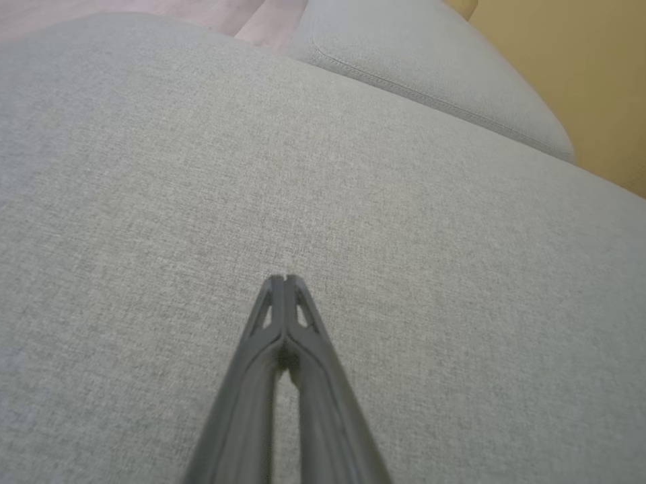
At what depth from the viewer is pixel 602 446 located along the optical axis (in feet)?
0.547

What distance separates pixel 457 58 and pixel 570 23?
0.419m

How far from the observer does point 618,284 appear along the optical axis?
25.8 centimetres

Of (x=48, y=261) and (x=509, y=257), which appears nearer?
(x=48, y=261)

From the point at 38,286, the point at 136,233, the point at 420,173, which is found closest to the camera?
the point at 38,286

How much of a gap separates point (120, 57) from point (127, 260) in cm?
20.4

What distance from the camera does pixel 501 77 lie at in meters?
0.694

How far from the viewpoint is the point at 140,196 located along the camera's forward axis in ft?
0.521

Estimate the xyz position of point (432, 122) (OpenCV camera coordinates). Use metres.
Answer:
(0.110, -0.122, 0.354)

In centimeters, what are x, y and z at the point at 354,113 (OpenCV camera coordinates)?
(2.7, -11.2, 29.7)

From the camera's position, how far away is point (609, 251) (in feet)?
0.945

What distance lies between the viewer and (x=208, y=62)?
11.15 inches

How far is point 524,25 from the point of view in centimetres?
102.3

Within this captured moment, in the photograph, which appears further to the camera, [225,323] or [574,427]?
[574,427]

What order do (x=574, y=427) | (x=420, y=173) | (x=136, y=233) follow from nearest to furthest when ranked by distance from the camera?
(x=136, y=233) → (x=574, y=427) → (x=420, y=173)

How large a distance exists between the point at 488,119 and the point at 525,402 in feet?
1.819

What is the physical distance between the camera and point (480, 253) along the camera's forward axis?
22.0 cm

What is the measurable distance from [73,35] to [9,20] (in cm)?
111.7

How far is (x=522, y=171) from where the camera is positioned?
1.104ft

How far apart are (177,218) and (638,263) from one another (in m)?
0.365

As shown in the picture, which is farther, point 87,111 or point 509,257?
point 509,257

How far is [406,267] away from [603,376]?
126mm

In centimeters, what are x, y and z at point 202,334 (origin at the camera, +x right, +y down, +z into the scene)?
(-4.9, 3.8, 12.9)
